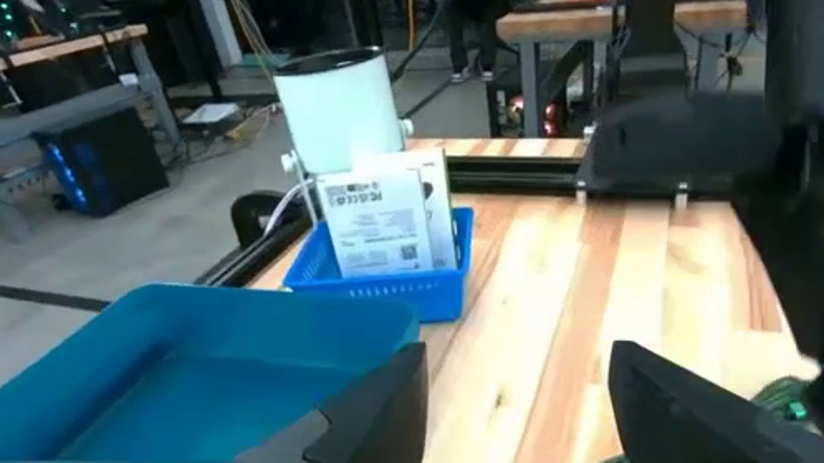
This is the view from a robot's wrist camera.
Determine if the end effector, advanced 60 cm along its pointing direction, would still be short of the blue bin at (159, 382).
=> no
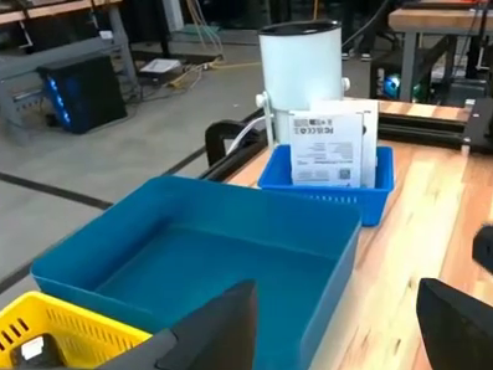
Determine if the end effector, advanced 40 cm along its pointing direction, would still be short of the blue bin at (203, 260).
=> no
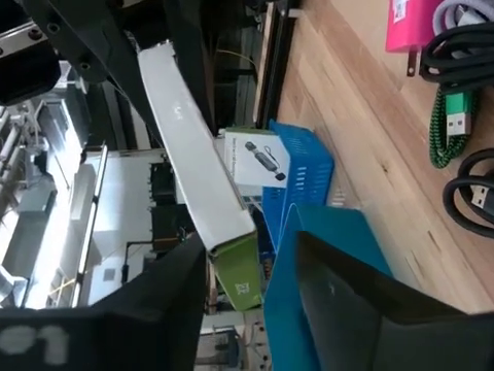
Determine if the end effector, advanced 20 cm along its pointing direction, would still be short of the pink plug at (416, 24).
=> no
